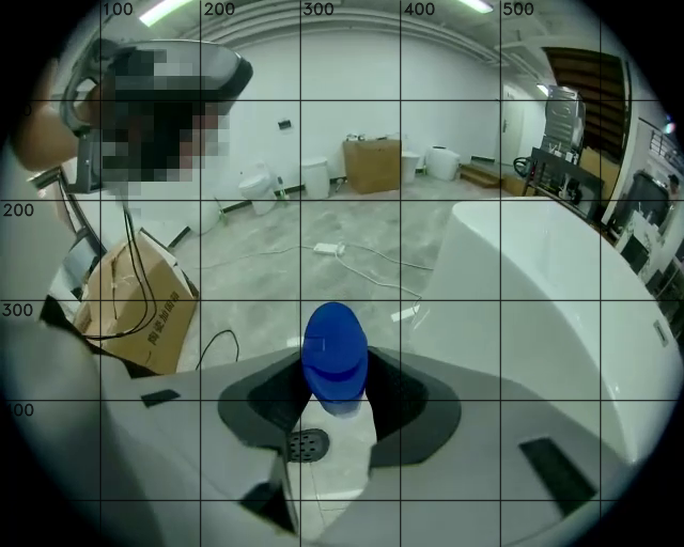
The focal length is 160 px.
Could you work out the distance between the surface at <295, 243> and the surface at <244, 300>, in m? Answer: 0.62 m
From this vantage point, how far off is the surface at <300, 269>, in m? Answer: 1.07 m
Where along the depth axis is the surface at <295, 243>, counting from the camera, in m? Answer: 1.33 m
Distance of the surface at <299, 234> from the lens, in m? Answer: 1.42 m
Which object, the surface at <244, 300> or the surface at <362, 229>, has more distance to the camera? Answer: the surface at <362, 229>
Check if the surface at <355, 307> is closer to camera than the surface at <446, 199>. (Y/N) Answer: Y
